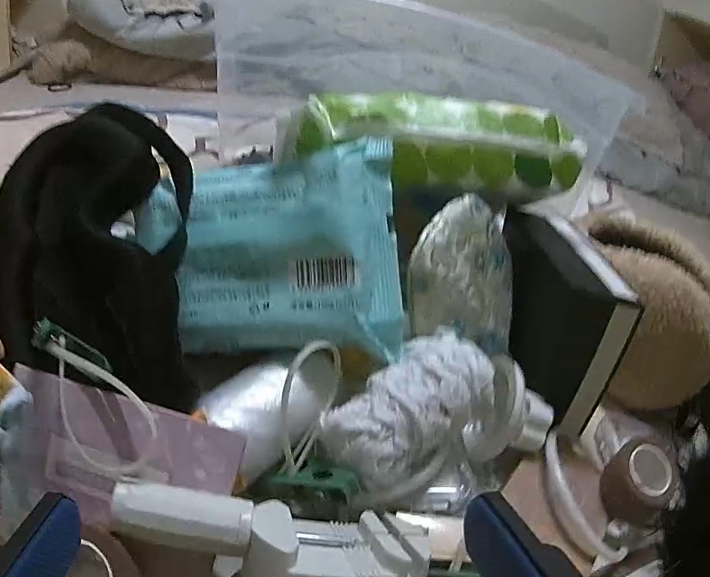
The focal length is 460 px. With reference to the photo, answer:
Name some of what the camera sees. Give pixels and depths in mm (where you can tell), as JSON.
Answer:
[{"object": "teal wipes pack", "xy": [281, 250], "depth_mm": 195}, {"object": "clear plastic bin", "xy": [393, 48]}, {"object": "green dotted pack", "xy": [446, 142], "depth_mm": 231}, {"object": "black cloth", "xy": [86, 228], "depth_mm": 181}]

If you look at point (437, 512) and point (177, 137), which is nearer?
point (437, 512)

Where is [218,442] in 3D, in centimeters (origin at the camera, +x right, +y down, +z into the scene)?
(-4.5, 5.2, 14.4)

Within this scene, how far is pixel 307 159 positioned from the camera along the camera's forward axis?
0.710 feet

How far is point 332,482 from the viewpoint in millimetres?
161

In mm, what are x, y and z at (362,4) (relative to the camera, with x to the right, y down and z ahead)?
(13, -182, 255)

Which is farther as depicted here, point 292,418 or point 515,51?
point 515,51

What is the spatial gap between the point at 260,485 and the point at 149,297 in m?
0.09

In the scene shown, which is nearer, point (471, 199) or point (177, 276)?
point (177, 276)

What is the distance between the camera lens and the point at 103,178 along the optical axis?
0.20 m

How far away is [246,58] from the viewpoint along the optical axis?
0.29 metres

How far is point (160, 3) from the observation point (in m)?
0.71

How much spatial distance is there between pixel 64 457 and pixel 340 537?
102 millimetres

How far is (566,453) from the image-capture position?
22.2cm

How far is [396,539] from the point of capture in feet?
0.42

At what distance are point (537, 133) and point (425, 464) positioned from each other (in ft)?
0.62

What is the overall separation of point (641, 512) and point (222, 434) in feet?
0.68

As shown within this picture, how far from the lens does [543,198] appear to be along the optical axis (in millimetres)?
255
